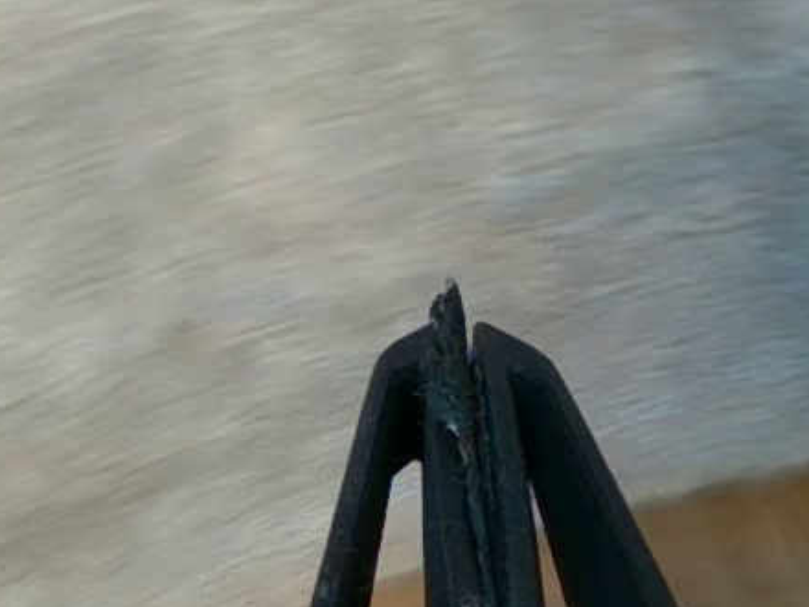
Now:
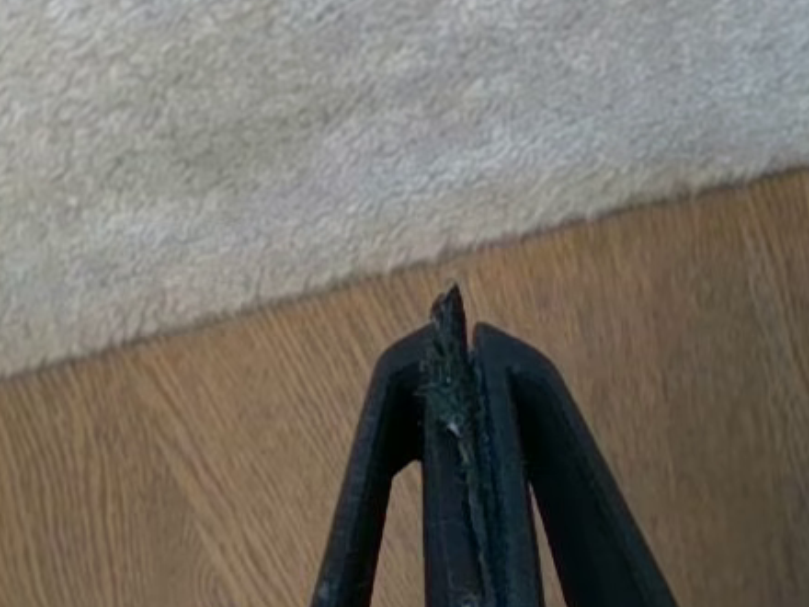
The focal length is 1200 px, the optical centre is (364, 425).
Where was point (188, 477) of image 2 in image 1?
out of view
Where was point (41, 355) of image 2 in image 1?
out of view
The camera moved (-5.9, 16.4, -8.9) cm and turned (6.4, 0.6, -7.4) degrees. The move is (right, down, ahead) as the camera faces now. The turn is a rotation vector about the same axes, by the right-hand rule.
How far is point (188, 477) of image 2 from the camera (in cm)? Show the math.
Same point in image 1: out of view, so can't triangulate
Depth ≈ 52.6 cm
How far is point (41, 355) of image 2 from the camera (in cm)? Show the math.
Same point in image 1: out of view, so can't triangulate
Depth ≈ 49.0 cm
